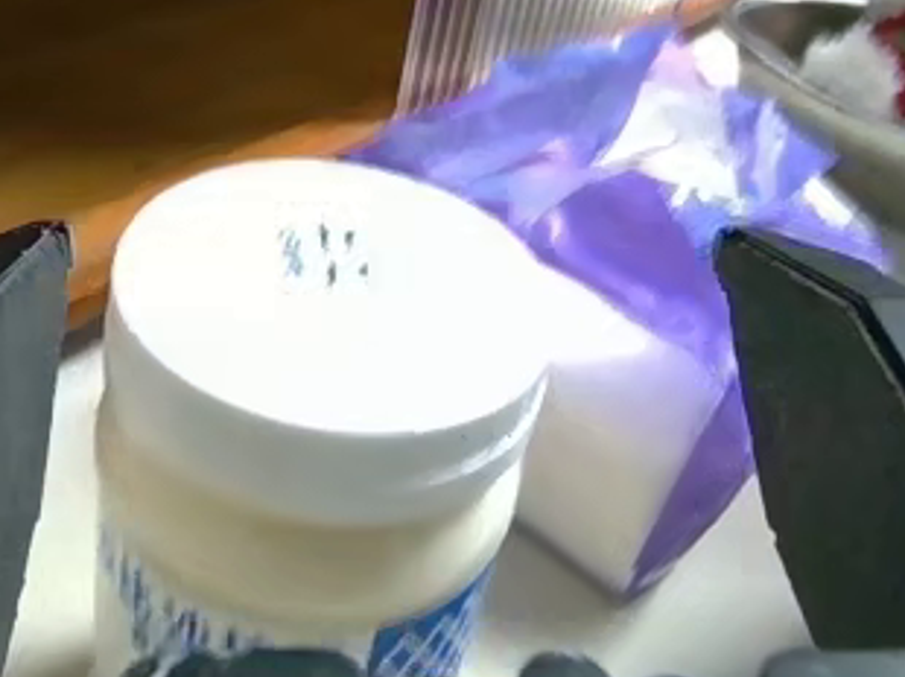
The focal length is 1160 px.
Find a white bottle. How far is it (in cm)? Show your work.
Location: (325, 360)
Endpoints: (97, 450), (517, 463)
Apparent size = sqrt((517 - 97)^2 + (463 - 450)^2) = 420 px
Actual size ≈ 5.1 cm
Distance = focal length * actual size / apparent size = 1160 * 5.1 / 420 = 14.1 cm
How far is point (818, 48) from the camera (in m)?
0.385
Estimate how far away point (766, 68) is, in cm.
38.7
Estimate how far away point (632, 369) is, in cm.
20.1
